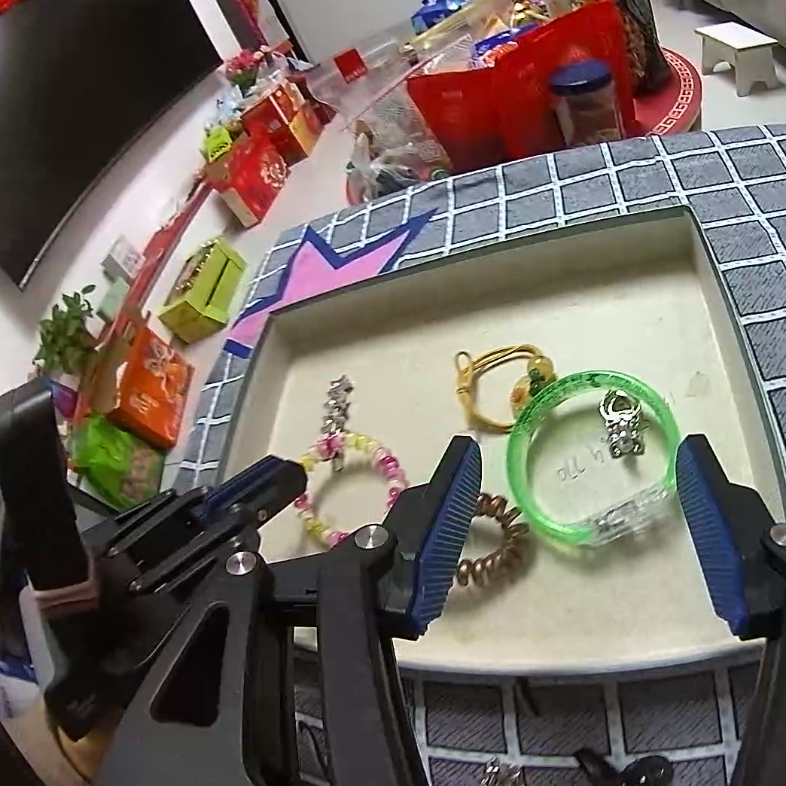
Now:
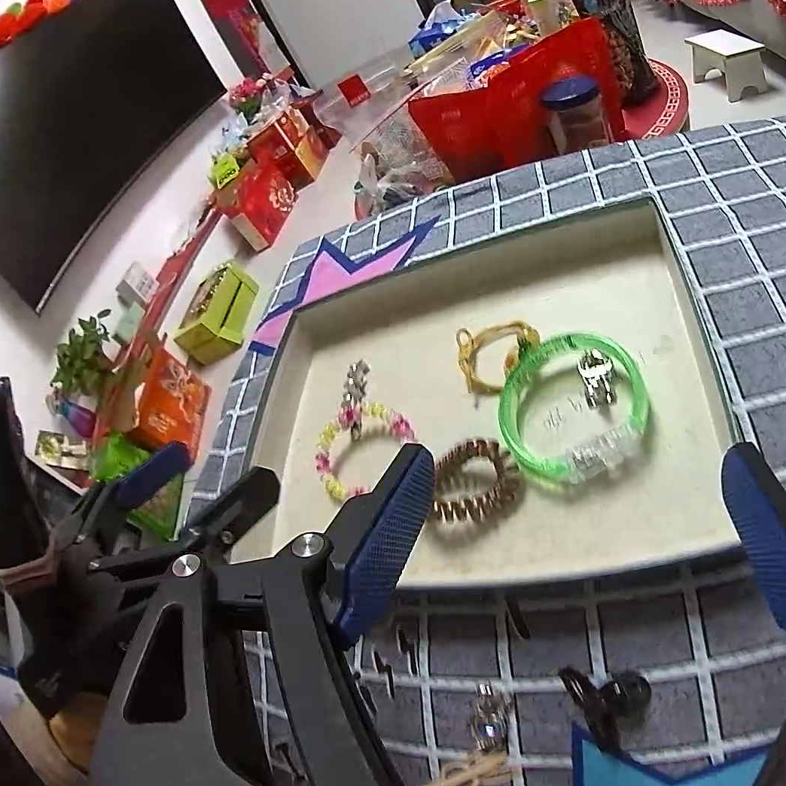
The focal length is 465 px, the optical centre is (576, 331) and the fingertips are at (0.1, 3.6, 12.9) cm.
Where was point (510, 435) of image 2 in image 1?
[518, 486]
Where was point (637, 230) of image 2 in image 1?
[666, 242]
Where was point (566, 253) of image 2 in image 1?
[584, 264]
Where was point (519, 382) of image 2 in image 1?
[530, 425]
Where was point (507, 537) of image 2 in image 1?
[516, 604]
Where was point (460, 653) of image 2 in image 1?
[462, 724]
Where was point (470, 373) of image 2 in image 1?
[471, 406]
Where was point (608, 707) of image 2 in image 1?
out of view
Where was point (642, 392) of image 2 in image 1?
[675, 443]
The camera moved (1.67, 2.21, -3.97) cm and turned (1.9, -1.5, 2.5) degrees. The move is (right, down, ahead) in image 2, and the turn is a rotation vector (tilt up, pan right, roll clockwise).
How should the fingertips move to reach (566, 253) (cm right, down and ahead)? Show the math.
Same point in image 1: (584, 264)
Lens distortion: small
Corrected for the turn = (584, 264) rotated by (-1.9, 1.5, -2.5) degrees = (594, 279)
Parallax in x = 594 - 566 = 28 px
Pixels from centre = 594 - 576 = 18 px
Depth = (focal length · move right - pixels from centre · move ahead) / parallax = (465 · 1.67 - 18 · (-3.97)) / 28 = (776.55 - (-71.46)) / 28 = 848.01 / 28 = 30.3 cm
Right of the camera = (x - centre x) · depth / focal length = (566 - 576) · 30.3 / 465 = -0.7 cm
Down from the camera = (y - centre y) · depth / focal length = (253 - 331) · 30.3 / 465 = -5.1 cm
Offset = (right, down, depth) - fingertips = (-0.7, -5.1, 30.3) - (0.1, 3.6, 12.9) = (-0.8, -8.7, 17.4) cm
Would closing now pinch that exact spot? no
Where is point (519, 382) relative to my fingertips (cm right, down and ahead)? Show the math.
Same point in image 1: (530, 425)
Lens distortion: small
Corrected for the turn = (530, 425) rotated by (-1.9, 1.5, -2.5) degrees = (546, 443)
Parallax in y = 443 - 382 = 61 px
Pixels from centre = 443 - 331 = 112 px
Depth = (focal length · move down - pixels from centre · move ahead) / parallax = (465 · 2.21 - 112 · (-3.97)) / 61 = (1027.65 - (-444.64)) / 61 = 1472.29 / 61 = 24.1 cm
Right of the camera = (x - centre x) · depth / focal length = (519 - 576) · 24.1 / 465 = -3.0 cm
Down from the camera = (y - centre y) · depth / focal length = (382 - 331) · 24.1 / 465 = 2.6 cm
Offset = (right, down, depth) - fingertips = (-3.0, 2.6, 24.1) - (0.1, 3.6, 12.9) = (-3.1, -1.0, 11.2) cm
Would closing now pinch that exact spot? no
